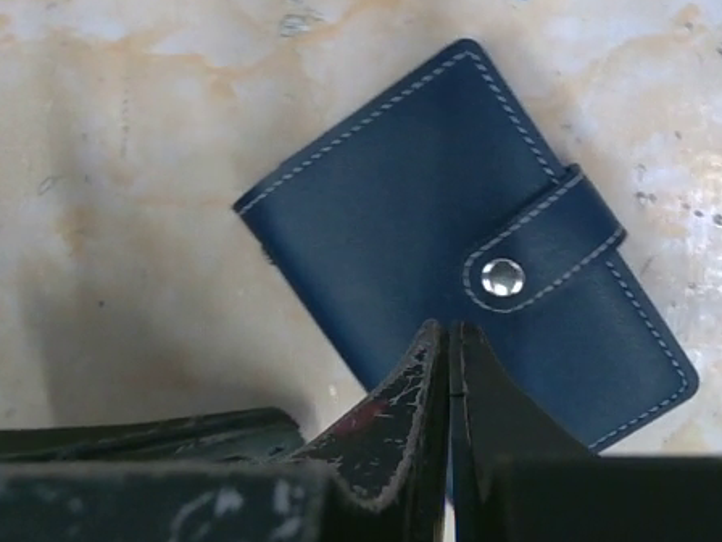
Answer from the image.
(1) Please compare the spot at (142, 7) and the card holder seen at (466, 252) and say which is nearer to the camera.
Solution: The card holder seen at (466, 252).
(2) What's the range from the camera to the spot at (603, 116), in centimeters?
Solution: 17.0 centimeters.
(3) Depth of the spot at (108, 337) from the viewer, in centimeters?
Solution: 21.8 centimeters.
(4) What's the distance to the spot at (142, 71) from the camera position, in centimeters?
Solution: 19.8 centimeters.
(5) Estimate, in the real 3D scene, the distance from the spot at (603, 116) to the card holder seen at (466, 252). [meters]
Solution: 0.050 meters.
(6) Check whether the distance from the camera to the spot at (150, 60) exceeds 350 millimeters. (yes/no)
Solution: No.
